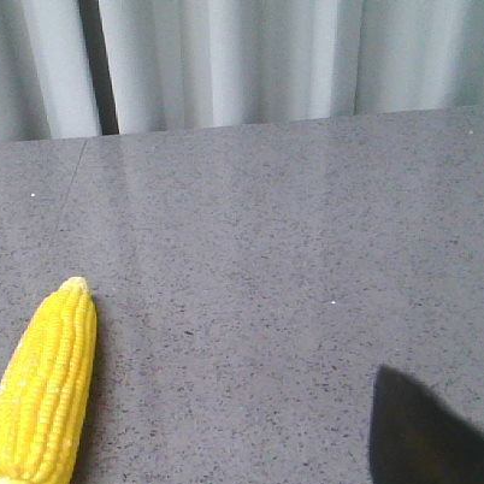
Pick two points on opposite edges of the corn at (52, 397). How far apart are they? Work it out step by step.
Real size ~ 4.8 cm
Opposite edges: (0, 386), (86, 404)
Apparent size = sqrt((86 - 0)**2 + (404 - 386)**2) = 88 px
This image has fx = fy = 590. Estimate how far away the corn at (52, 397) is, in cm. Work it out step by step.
Distance = focal length * real size / apparent size = 590 * 4.8 / 88 = 32.2 cm
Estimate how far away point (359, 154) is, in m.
0.610
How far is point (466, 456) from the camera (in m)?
0.085
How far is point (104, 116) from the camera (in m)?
0.719
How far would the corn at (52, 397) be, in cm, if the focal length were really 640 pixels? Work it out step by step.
Distance = focal length * real size / apparent size = 640 * 4.8 / 88 = 34.9 cm
